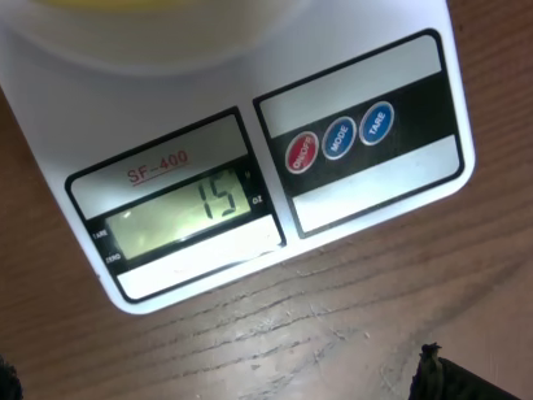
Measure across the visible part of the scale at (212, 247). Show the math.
Actual size ≈ 16.2 cm
Edge pixels: (35, 157), (476, 157)
Size in pixels = 476 − 35 = 441 px
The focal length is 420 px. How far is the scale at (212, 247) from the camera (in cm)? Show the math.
Distance from the camera = focal length × actual size / size in pixels = 420 × 16.2 / 441 = 15.4 cm
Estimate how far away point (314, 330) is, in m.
0.189
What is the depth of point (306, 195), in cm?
15.9
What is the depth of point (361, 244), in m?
0.181
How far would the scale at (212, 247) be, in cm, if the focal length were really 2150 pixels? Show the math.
Distance from the camera = focal length × actual size / size in pixels = 2150 × 16.2 / 441 = 79.0 cm
